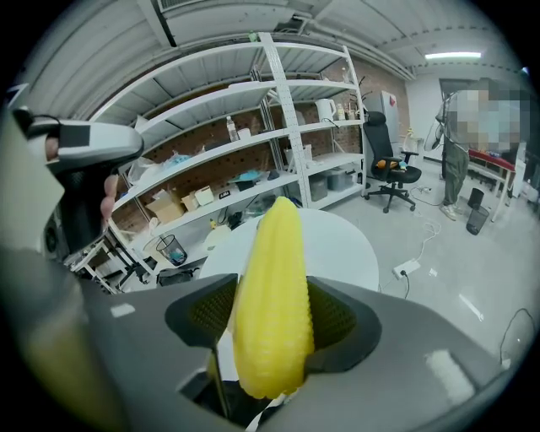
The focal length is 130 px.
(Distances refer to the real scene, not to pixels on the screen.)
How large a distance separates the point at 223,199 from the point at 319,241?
3.021 ft

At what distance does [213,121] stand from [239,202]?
1.034m

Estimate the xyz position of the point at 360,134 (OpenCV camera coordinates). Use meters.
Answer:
(1.584, -1.388, 1.733)

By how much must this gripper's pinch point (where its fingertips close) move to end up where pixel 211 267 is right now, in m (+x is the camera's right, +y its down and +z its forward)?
(-0.172, 0.109, 0.242)

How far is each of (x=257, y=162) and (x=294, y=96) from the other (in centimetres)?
92.0

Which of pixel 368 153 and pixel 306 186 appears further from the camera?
pixel 368 153

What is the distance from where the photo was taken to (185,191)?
1.423m

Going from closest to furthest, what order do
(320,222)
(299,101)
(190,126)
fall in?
(320,222) < (190,126) < (299,101)

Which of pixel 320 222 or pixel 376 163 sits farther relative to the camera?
pixel 376 163

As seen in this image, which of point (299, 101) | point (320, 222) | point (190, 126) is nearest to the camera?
point (320, 222)

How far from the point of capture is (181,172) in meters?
1.323

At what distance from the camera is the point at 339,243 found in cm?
31.6

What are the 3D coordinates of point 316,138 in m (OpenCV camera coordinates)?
(0.670, -1.080, 1.616)

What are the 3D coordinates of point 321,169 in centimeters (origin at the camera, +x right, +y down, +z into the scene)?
(51.2, -44.2, 117.0)

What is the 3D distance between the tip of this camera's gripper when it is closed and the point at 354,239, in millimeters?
301

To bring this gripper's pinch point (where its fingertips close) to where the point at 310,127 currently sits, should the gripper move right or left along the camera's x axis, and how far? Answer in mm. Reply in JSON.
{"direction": "right", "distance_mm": 368}

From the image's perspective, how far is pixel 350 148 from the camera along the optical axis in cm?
182.9

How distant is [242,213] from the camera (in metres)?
1.607

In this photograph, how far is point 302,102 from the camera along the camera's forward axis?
1321 mm

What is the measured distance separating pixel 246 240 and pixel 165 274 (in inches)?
50.05

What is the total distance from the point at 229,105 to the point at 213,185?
92.2cm

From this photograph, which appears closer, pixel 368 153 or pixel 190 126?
pixel 190 126

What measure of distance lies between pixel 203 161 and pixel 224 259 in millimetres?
1359

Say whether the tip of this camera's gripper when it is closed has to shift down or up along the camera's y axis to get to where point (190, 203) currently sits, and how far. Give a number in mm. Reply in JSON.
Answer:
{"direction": "up", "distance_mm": 140}

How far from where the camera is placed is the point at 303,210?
1.593 feet

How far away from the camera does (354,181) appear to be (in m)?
1.437

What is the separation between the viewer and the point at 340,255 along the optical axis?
0.962 feet
